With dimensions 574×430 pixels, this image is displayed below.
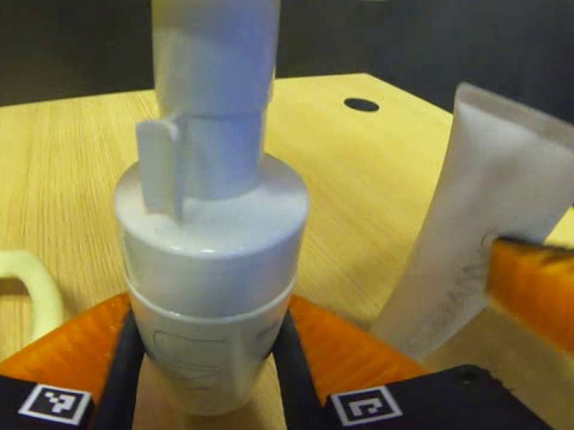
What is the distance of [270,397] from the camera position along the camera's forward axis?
20.7 centimetres

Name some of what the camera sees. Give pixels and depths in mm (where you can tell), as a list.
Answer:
- tube [486, 216]
- white pump bottle [212, 228]: 80 mm

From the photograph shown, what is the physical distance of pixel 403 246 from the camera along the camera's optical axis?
1.150ft

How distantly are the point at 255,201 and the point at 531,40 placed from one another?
1.315 metres

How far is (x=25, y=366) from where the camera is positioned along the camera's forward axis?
82 mm

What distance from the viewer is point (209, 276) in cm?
8.2

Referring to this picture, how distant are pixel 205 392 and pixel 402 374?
0.250ft

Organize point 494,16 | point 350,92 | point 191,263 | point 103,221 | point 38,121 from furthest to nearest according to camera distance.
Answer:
point 494,16
point 350,92
point 38,121
point 103,221
point 191,263

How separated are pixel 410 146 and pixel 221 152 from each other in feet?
1.591

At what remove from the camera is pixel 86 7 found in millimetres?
379

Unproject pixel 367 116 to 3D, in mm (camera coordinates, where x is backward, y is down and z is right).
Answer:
(-567, -167, 129)

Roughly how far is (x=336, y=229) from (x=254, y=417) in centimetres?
20.7

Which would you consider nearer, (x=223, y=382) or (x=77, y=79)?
(x=223, y=382)

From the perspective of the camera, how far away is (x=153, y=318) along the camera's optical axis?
0.330 feet

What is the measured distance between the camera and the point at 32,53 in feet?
1.259

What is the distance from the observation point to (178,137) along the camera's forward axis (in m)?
0.072

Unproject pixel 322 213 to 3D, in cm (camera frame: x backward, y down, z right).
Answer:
(-37.1, -0.1, 3.4)

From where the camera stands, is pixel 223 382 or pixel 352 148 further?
pixel 352 148
